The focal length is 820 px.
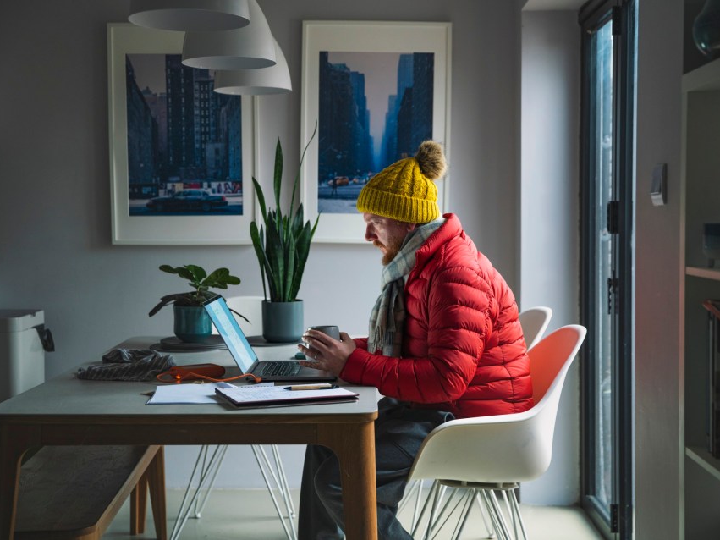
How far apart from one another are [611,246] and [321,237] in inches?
51.5

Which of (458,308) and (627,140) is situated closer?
(458,308)

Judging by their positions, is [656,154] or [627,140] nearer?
[656,154]

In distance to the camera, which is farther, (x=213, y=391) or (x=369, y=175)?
(x=369, y=175)

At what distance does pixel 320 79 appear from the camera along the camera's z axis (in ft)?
12.2

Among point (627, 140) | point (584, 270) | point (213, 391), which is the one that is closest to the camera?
point (213, 391)

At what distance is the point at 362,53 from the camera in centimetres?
371

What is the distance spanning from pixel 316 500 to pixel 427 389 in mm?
748

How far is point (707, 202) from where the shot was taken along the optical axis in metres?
1.55

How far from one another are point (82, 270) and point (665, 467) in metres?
2.71

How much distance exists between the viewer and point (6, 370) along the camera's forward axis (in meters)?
3.47

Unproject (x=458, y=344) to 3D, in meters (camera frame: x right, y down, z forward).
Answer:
(0.26, 0.20, 2.14)

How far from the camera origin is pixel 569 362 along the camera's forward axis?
233 centimetres

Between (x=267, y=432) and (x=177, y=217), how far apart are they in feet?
7.03

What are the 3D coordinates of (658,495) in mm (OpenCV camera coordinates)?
(846, 639, 2315)

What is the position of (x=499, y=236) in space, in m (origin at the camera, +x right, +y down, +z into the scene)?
(0.65, -0.16, 3.79)

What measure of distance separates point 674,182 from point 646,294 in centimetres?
37

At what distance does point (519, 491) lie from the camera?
12.1ft

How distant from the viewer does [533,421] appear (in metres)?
2.21

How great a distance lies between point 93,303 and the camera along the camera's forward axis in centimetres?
383

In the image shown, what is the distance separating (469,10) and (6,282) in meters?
2.48

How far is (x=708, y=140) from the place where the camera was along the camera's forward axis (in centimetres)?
154

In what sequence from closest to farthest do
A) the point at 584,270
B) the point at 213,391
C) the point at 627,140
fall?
the point at 213,391 < the point at 627,140 < the point at 584,270
